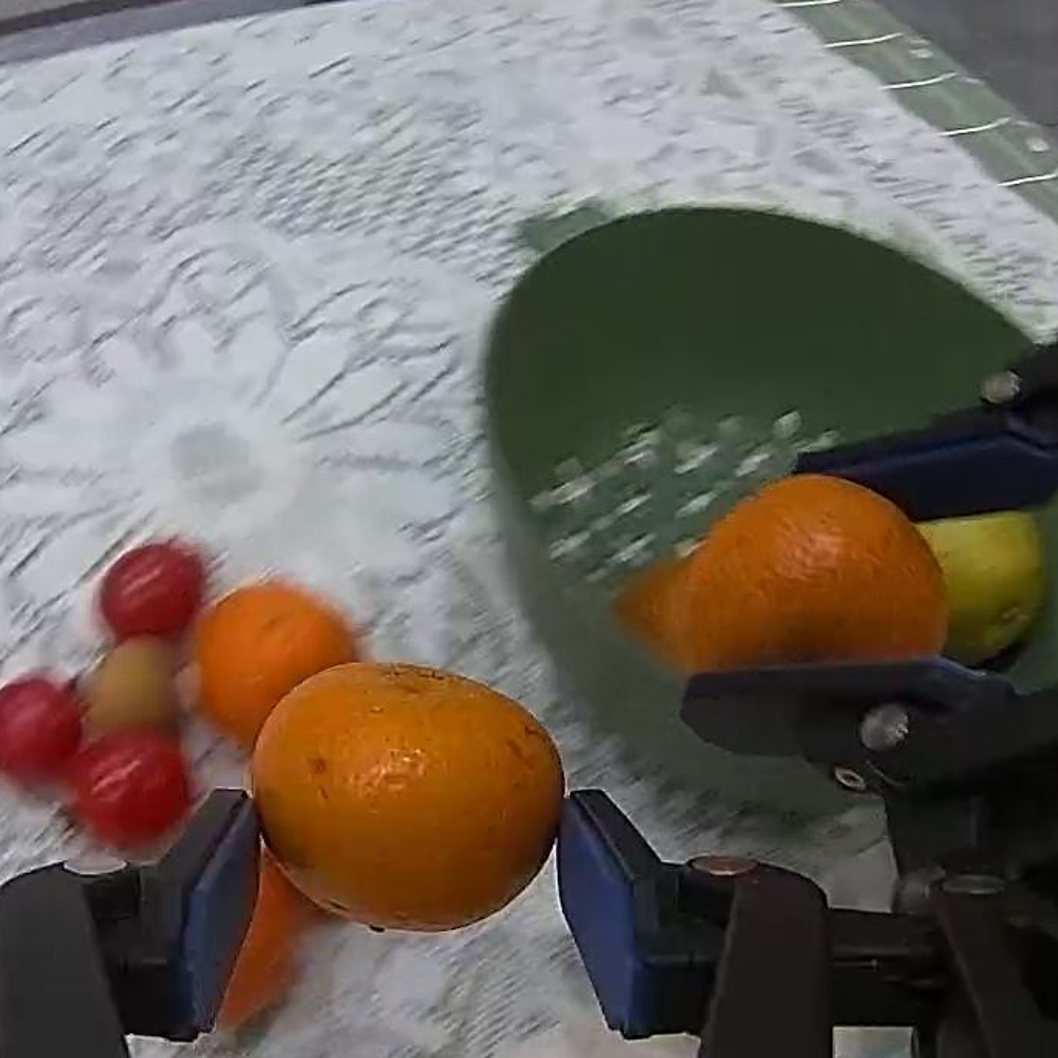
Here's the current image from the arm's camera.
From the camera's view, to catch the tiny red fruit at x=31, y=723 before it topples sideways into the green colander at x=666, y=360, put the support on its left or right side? right
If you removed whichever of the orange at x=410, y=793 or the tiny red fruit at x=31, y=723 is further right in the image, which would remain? the tiny red fruit
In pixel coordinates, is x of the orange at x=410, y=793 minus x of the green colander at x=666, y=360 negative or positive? negative
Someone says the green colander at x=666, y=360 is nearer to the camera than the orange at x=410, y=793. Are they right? no
